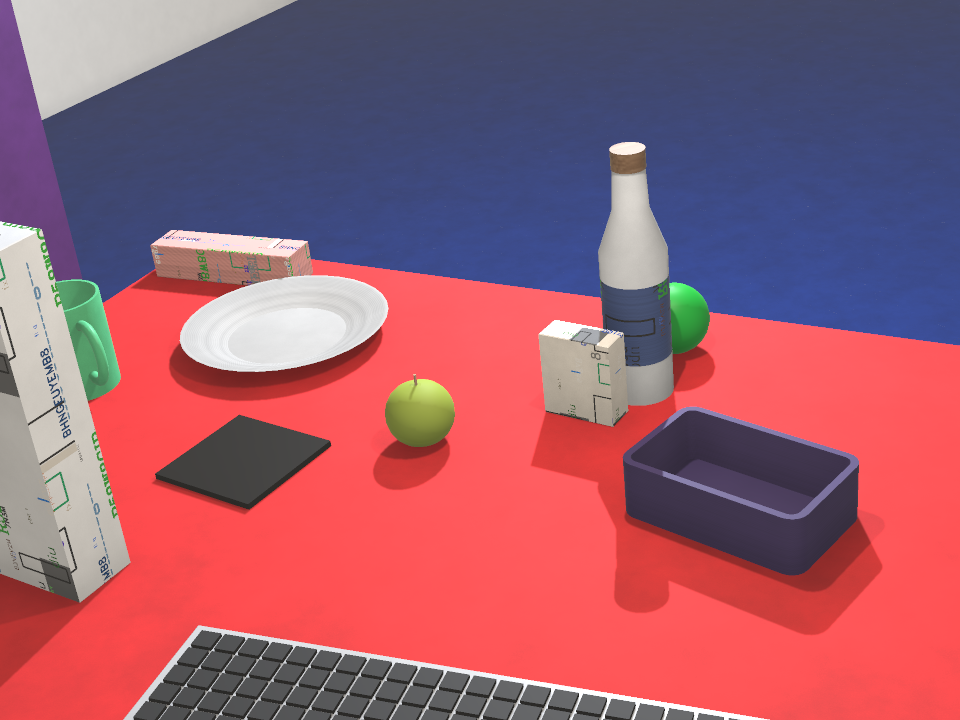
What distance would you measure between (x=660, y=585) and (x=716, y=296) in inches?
73.23

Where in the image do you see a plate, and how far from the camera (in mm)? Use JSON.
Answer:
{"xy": [283, 323], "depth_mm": 1486}

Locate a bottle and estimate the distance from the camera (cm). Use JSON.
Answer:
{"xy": [637, 279], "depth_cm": 121.7}

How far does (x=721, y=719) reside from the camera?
89.7 cm

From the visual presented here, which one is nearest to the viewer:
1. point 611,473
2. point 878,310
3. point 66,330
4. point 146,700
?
point 146,700

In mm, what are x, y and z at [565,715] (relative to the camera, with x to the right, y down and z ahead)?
(54, 227, 914)

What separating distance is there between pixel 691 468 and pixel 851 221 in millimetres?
2068

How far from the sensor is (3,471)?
3.515ft

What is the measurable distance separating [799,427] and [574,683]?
14.35 inches

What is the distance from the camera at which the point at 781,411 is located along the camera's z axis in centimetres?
124.3

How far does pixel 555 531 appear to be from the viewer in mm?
1121

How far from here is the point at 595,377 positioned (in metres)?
1.233

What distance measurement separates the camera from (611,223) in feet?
3.990

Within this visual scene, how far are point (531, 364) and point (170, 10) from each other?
3.753 metres

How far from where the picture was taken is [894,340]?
1.333 m

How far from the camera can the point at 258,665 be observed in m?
0.988

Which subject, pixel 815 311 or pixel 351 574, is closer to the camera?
pixel 351 574

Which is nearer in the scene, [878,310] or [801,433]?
[801,433]

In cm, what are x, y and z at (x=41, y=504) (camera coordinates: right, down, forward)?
(-32.5, 10.7, 106.4)
